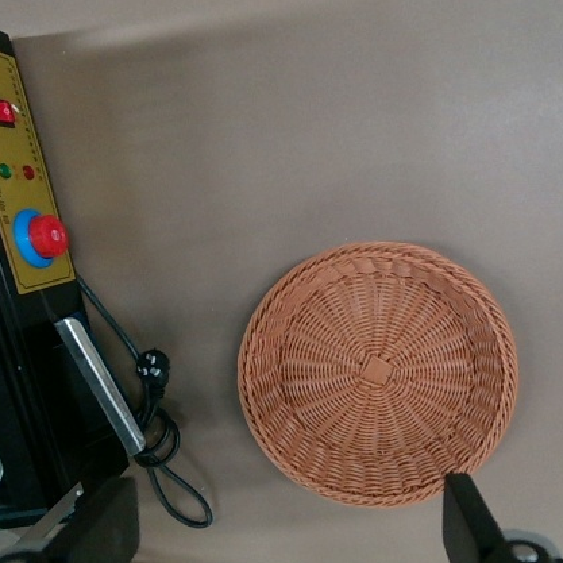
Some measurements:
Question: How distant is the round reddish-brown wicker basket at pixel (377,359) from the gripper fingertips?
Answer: 421 mm

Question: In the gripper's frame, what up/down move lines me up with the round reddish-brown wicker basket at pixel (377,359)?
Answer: down by 76 mm

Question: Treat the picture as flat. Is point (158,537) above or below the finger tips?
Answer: below

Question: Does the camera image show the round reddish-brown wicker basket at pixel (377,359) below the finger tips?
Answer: no

